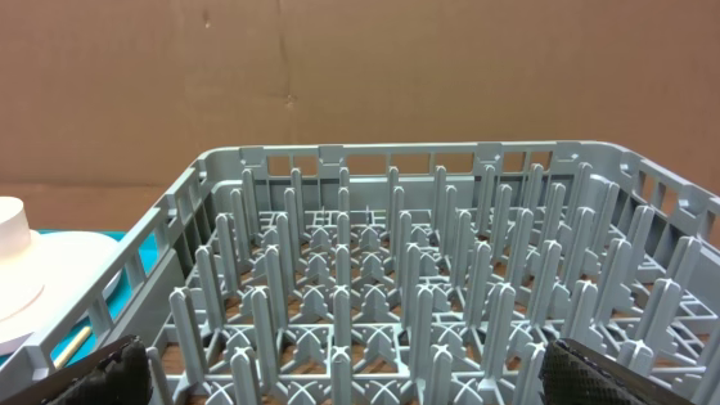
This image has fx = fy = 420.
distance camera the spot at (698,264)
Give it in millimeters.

Looks like 378 mm.

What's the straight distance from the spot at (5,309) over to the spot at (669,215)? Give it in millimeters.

That's roughly 620 mm.

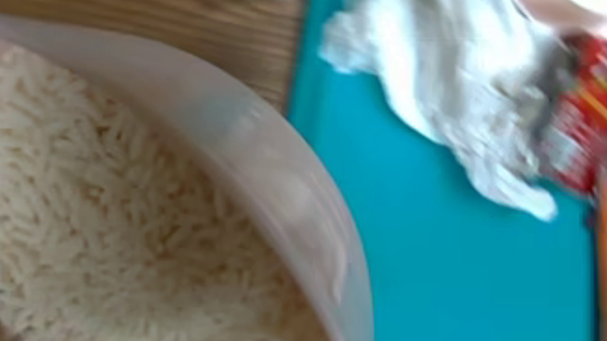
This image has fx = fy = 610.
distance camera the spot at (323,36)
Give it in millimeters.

Looks like 306 mm.

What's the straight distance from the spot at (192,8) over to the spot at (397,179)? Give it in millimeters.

That's roughly 138 mm.

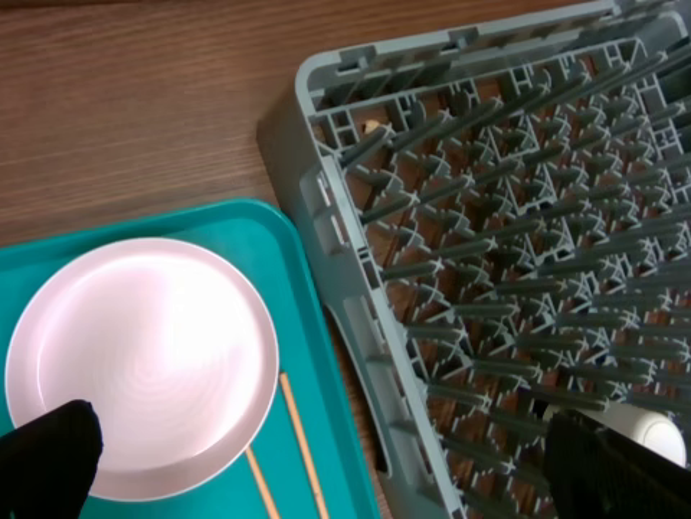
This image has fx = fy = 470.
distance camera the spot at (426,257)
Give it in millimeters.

Looks like 435 mm.

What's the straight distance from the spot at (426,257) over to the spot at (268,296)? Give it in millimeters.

That's roughly 150 mm.

